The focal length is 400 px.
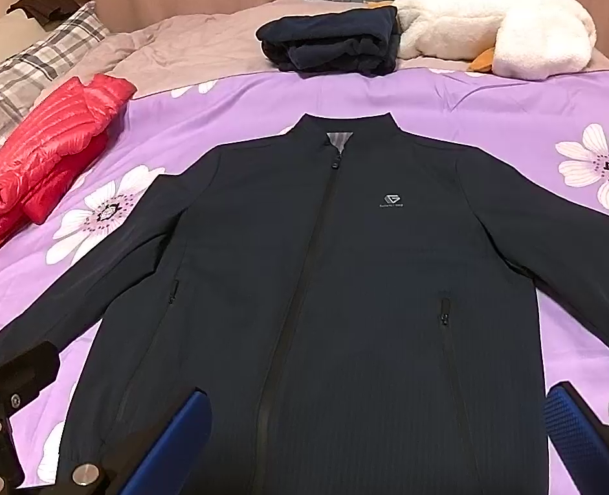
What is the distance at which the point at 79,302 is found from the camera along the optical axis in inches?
19.52

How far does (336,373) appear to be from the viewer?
35.9 centimetres

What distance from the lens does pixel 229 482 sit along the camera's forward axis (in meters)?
0.308

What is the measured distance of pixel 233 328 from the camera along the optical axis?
0.419 meters

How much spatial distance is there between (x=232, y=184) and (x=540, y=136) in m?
0.559

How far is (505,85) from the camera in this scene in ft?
2.264

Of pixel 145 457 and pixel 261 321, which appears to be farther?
pixel 261 321

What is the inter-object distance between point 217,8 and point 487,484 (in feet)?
5.536

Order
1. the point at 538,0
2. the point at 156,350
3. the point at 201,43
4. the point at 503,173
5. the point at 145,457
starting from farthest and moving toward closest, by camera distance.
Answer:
the point at 201,43, the point at 538,0, the point at 503,173, the point at 156,350, the point at 145,457

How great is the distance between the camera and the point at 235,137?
30.92 inches

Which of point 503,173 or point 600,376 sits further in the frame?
point 503,173

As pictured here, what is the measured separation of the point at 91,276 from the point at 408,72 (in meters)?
0.700

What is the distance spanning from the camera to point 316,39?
0.755 metres

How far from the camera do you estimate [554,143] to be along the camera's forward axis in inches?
24.21

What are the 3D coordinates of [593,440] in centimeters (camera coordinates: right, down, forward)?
(6.7, 4.6, 6.8)

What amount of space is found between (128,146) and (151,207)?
0.344 meters

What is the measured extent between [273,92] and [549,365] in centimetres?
72.7

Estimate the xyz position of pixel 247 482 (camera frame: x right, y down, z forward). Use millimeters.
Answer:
(-59, 202, 305)

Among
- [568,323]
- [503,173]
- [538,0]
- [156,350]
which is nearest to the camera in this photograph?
[568,323]

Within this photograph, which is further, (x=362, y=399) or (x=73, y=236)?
(x=73, y=236)

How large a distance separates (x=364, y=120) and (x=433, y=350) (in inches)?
19.11

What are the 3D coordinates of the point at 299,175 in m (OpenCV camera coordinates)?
(-0.010, -0.111, 0.616)

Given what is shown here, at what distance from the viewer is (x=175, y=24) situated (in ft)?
4.421
